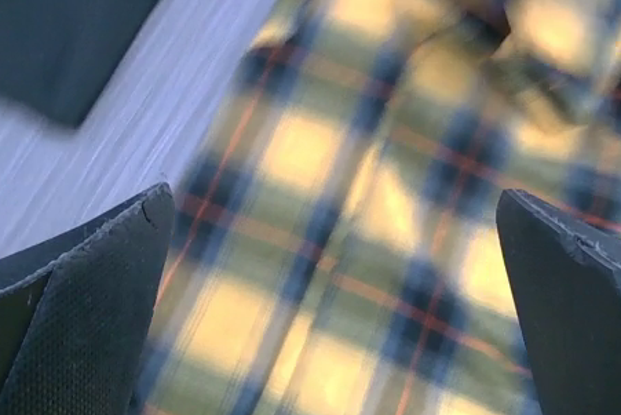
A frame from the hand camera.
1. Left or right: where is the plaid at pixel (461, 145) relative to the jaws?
right
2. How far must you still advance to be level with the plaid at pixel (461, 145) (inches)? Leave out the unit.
7.1
